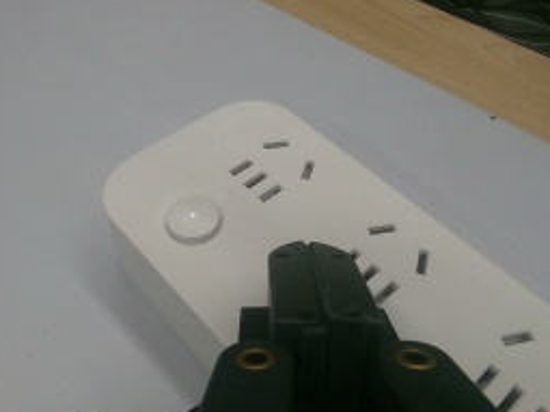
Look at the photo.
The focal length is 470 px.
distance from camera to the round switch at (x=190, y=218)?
I'd say 127 mm.
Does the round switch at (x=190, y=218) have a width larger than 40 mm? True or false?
False.
